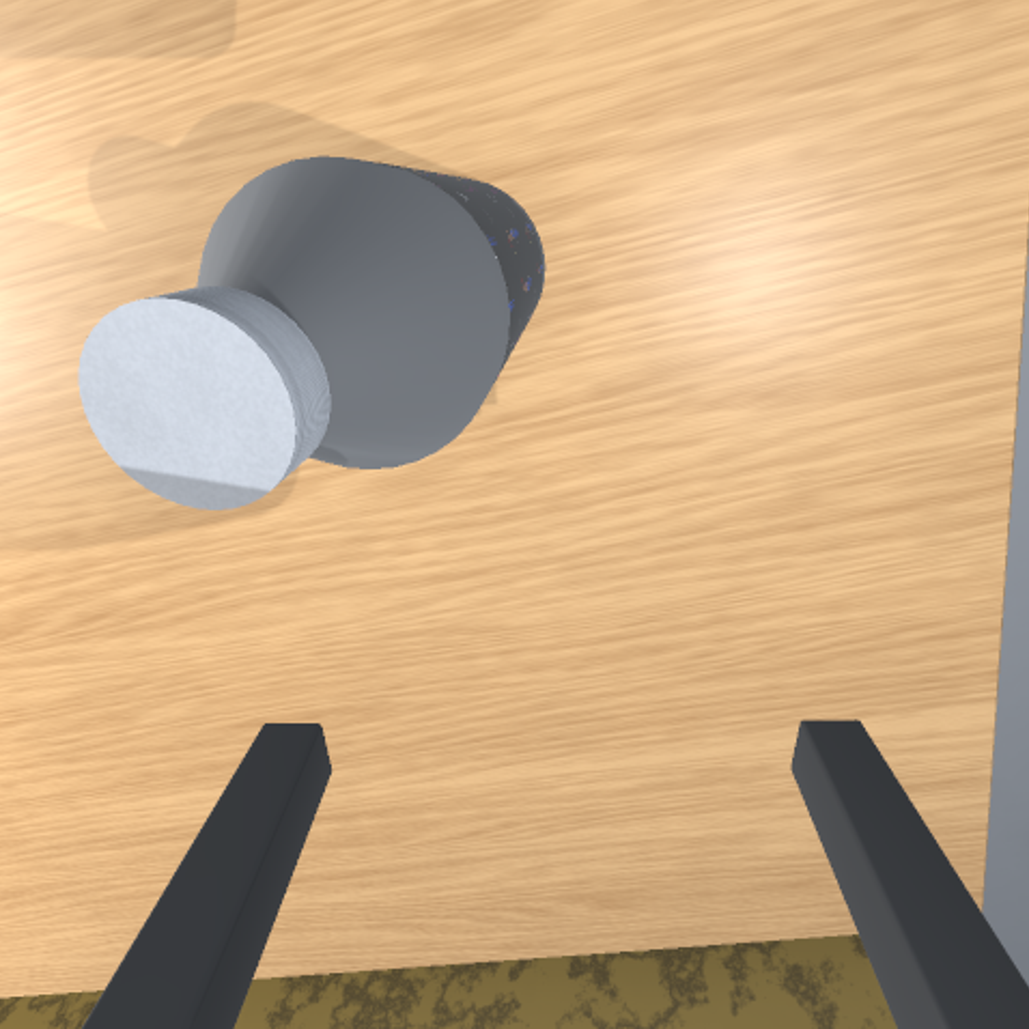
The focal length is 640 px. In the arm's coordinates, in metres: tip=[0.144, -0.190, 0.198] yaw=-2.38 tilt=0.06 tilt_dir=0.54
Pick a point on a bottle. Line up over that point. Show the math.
Bottle: at (367, 308)
Where the gripper would land: (583, 388)
Error right in the picture ≈ -0.035 m
Error up in the picture ≈ 0.062 m
Picture right, in the arm's axes = (cos(yaw), sin(yaw)) = (cos(-2.38), sin(-2.38)) = (-0.724, -0.690)
Picture up, in the arm's axes = (-sin(yaw), cos(yaw)) = (0.690, -0.724)
Move = error right × picture right + error up × picture up = -0.035 × (-0.724, -0.690) + 0.062 × (0.690, -0.724) = (0.068, -0.021) m
Target = tip + move = (0.144, -0.190) + (0.068, -0.021) = (0.212, -0.211) m
Length of the move = √(0.068² + (-0.021)²) = 0.071 m
Lined up before moving (within 0.02 m)? 0.071 ≥ 0.02, so no
